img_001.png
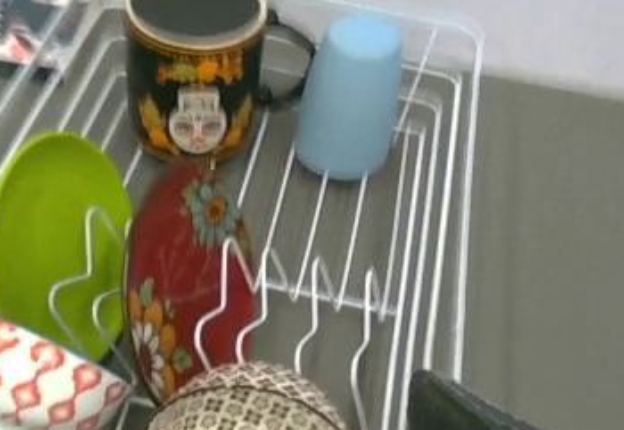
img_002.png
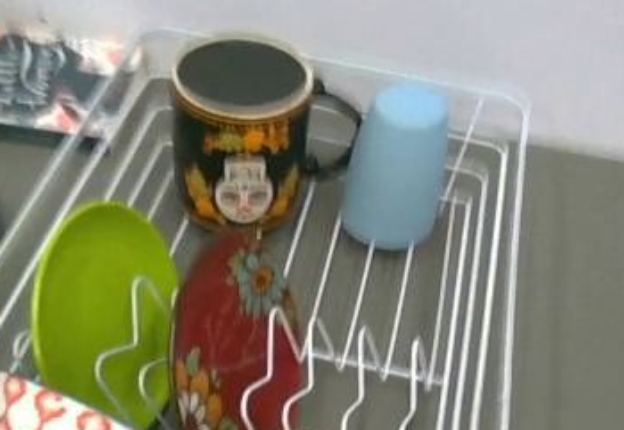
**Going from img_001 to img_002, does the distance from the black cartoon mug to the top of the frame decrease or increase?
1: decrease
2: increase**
2

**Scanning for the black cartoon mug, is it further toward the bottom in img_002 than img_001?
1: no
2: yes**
2

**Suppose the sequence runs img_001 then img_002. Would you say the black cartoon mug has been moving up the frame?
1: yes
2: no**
2

